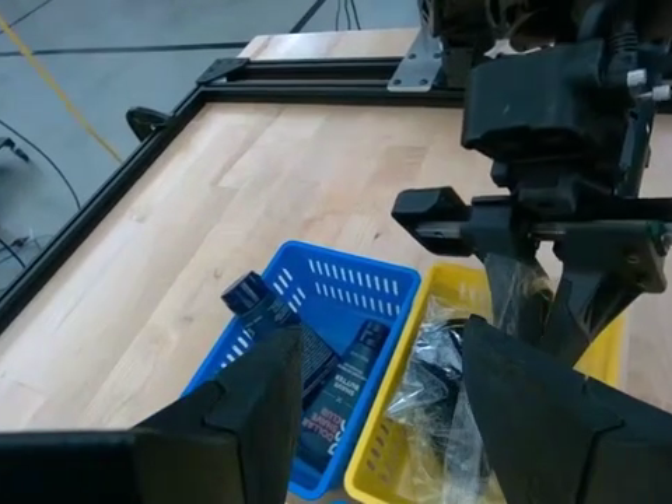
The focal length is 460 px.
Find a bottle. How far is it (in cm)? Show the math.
Pixel: (326, 415)
Edges: (306, 462), (369, 321)
Size in the image = √((369 − 306)² + (462 − 321)²) = 154 px
True size ≈ 10.1 cm
Distance from the camera = focal length × true size ÷ size in the image = 460 × 10.1 ÷ 154 = 30.2 cm
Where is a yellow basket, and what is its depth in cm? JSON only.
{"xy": [377, 478], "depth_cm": 25.4}
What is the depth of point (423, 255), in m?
0.378
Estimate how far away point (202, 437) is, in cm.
5.5
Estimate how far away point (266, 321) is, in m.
0.296
